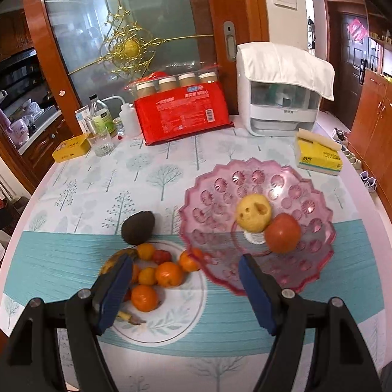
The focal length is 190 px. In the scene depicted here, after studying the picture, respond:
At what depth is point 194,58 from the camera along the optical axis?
0.547 metres

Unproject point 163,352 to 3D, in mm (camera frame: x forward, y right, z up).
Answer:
(211, -47, -247)

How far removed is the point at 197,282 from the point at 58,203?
48.2 cm

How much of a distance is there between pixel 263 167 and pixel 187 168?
0.199 m

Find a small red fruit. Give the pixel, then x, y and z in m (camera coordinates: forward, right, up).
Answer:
(161, 256), at (0.298, -0.058, -0.103)

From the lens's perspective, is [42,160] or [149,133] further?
[42,160]

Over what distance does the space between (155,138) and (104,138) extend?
189 millimetres

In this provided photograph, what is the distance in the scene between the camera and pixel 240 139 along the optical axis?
54.7cm

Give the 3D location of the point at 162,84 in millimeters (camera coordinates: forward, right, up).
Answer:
(485, -97, 344)

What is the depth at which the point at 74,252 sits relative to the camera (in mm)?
344

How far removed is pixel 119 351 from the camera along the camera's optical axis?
0.683 ft

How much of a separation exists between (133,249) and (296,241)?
0.290m

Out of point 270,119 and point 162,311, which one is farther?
point 270,119

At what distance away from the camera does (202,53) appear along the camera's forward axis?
532 mm

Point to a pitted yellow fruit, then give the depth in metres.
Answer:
(254, 213), 0.300 metres

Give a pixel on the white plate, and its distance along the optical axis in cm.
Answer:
(181, 320), 24.8 cm

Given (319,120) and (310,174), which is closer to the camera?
(310,174)

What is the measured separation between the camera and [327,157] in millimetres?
389

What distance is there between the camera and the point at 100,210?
16.55 inches

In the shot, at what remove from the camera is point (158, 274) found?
27.2 cm
